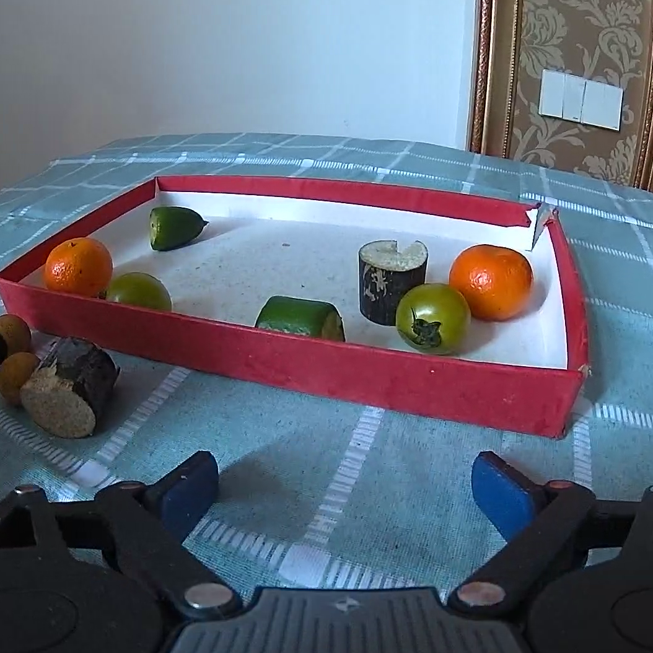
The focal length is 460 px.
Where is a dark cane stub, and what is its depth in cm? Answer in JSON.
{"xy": [392, 282], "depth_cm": 22.2}
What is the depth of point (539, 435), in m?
0.17
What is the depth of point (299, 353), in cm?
17.7
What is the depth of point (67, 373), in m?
0.16
